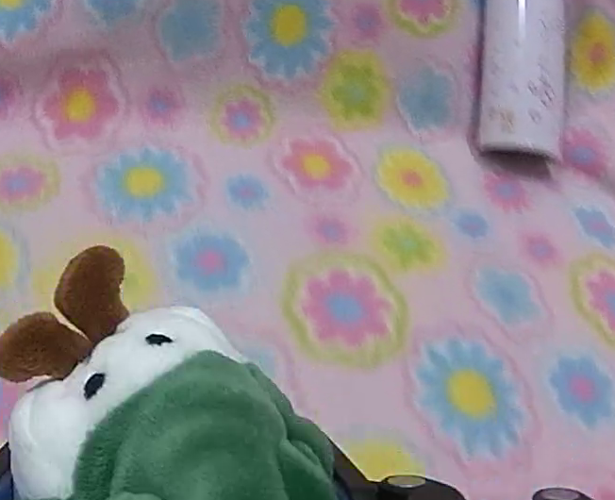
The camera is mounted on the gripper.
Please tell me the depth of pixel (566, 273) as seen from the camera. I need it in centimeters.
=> ~43 centimeters
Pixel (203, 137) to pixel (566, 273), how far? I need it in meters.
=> ~0.25 meters
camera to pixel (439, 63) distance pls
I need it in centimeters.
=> ~51 centimeters
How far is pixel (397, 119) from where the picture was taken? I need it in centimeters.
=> ~51 centimeters
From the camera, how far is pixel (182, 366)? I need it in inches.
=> ~4 inches
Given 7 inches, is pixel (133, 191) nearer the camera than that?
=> nope
